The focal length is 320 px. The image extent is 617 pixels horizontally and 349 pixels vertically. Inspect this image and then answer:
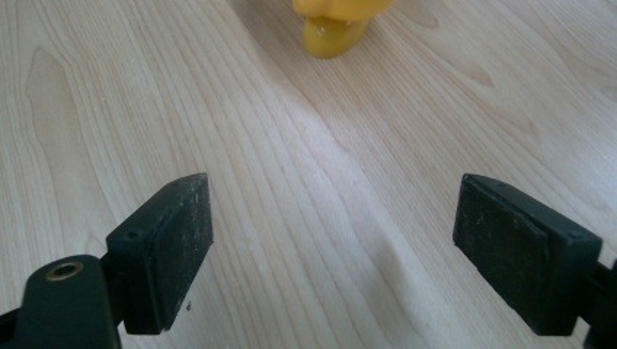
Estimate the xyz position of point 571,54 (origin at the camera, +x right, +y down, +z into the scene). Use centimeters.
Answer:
(15.5, -7.1, 18.5)

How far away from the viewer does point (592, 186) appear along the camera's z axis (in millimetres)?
156

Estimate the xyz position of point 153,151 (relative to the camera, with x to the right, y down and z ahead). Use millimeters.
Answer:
(-80, -12, 164)

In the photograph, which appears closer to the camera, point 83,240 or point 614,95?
point 83,240

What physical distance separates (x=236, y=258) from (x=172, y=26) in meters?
0.149

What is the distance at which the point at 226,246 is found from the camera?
146mm

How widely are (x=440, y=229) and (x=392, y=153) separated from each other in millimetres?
44

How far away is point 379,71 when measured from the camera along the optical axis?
0.182 m

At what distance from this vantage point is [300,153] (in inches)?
6.43

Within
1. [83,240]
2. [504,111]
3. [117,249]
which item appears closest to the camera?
[117,249]

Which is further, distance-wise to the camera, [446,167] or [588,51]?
[588,51]

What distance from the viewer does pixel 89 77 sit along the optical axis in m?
0.181

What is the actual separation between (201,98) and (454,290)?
0.524 ft

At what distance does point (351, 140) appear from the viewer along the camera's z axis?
16.6cm

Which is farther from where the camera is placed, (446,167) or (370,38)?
(370,38)

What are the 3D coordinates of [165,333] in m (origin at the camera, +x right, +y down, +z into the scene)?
(-0.060, 0.067, 0.132)

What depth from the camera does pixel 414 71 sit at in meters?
0.182

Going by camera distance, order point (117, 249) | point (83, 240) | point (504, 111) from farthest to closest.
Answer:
point (504, 111), point (83, 240), point (117, 249)

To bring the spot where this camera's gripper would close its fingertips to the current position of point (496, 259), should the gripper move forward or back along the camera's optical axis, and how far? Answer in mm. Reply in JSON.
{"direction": "back", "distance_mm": 33}

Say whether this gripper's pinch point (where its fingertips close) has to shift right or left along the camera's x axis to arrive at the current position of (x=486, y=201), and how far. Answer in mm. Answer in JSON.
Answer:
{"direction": "right", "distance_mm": 38}

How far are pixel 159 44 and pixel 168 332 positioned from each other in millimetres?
160

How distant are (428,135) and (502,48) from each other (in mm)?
79

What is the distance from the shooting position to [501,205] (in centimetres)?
7.7

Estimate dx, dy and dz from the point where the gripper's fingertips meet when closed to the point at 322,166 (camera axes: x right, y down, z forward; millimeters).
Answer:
(-2, -10, 48)

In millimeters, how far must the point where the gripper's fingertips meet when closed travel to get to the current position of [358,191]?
46

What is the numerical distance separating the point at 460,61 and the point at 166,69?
0.172 meters

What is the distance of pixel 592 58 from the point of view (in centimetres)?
18.4
